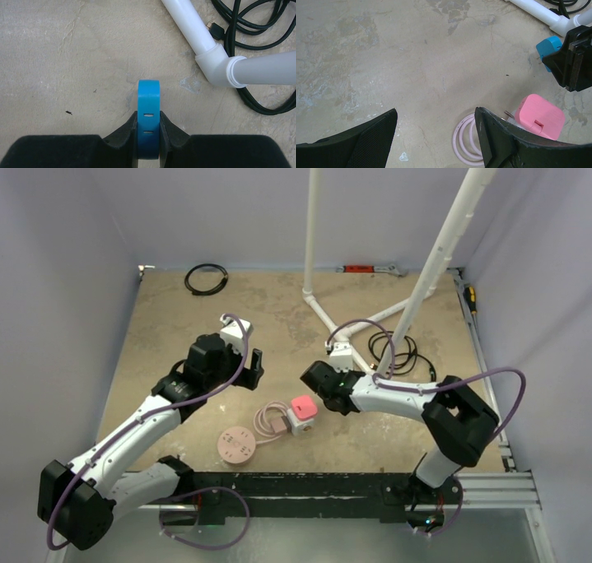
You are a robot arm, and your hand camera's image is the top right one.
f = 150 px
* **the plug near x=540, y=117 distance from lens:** 9 in
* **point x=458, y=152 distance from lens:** 11 in
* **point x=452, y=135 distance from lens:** 12 in
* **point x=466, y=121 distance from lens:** 12 in
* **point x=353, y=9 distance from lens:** 12 in
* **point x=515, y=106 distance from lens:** 12 in
